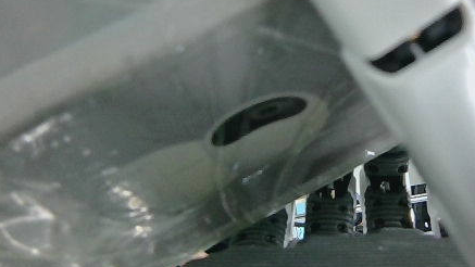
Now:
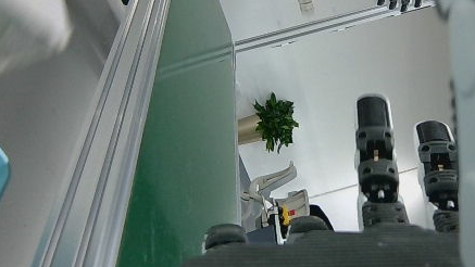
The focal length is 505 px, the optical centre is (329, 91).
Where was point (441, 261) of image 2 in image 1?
on the gripper
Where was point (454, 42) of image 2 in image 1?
moved
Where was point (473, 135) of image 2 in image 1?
moved
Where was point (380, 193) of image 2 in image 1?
moved
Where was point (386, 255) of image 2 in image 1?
on the gripper
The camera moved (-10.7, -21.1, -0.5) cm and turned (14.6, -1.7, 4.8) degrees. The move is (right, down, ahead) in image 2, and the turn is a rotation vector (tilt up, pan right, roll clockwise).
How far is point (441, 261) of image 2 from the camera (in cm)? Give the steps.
In image 1: it moves with the camera, so can't triangulate
Depth by eye ≈ 8.6 cm
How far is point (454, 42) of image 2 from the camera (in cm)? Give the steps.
In image 1: it moved, so can't triangulate
Depth by eye ≈ 8.2 cm
